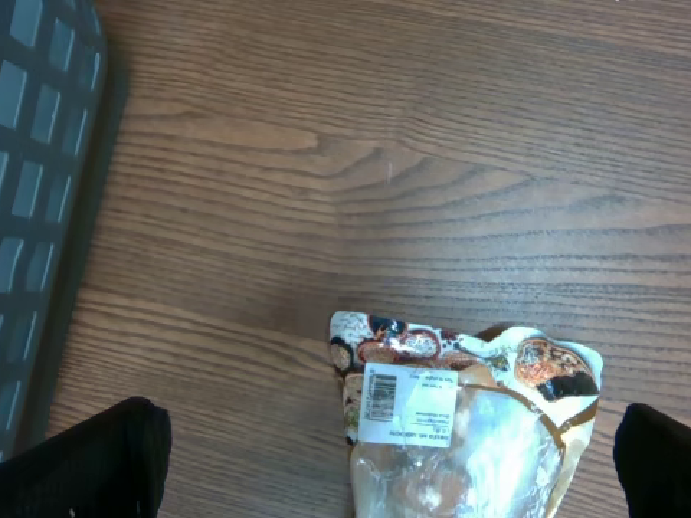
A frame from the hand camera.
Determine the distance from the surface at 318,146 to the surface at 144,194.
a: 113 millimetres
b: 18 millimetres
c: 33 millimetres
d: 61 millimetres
a
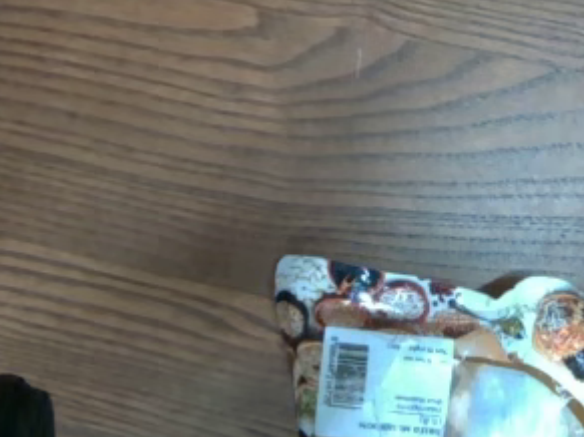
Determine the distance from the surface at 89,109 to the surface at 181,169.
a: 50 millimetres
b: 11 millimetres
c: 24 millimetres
a
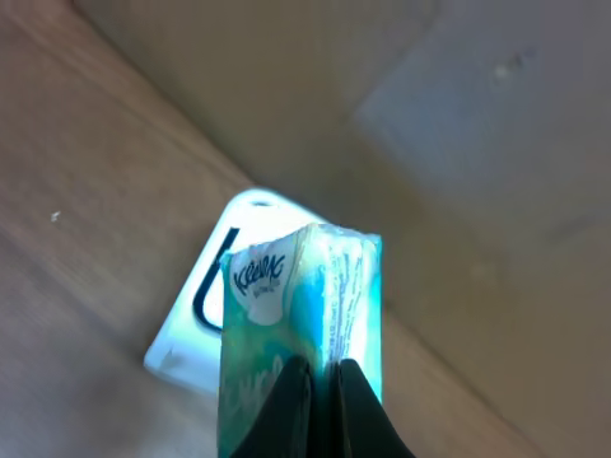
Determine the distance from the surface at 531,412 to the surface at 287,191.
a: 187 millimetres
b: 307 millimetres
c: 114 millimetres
b
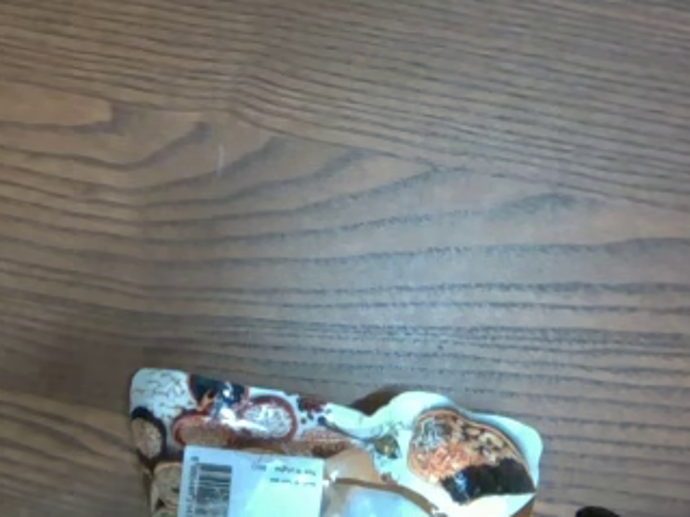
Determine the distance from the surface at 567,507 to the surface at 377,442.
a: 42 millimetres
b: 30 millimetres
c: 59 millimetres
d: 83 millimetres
d
